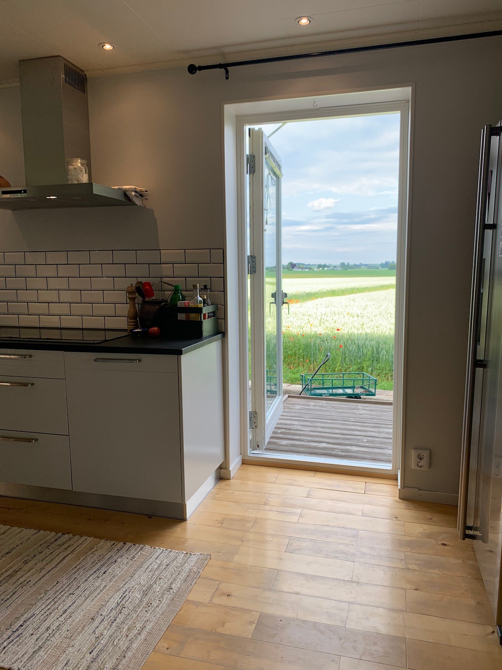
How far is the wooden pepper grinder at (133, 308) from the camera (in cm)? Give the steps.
Edges: (131, 284), (132, 329)
Physical span: about 26.4 cm
Span in pixels = sqrt((132 - 131)^2 + (329 - 284)^2) = 45 px
Focal length: about 480 px
Distance from the camera = focal length * physical span / span in pixels = 480 * 26.4 / 45 = 281.6 cm
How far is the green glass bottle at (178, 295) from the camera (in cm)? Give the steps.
Edges: (176, 284), (176, 305)
Physical span: about 11.8 cm
Span in pixels = 305 - 284 = 21 px
Distance from the camera = focal length * physical span / span in pixels = 480 * 11.8 / 21 = 269.7 cm
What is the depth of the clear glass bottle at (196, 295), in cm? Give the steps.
Edges: (196, 283), (196, 306)
Physical span: about 12.3 cm
Span in pixels = 306 - 283 = 23 px
Distance from the camera = focal length * physical span / span in pixels = 480 * 12.3 / 23 = 256.7 cm
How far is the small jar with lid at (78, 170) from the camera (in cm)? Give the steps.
Edges: (77, 157), (77, 183)
Physical span: about 14.3 cm
Span in pixels = 183 - 157 = 26 px
Distance from the camera = focal length * physical span / span in pixels = 480 * 14.3 / 26 = 264.0 cm
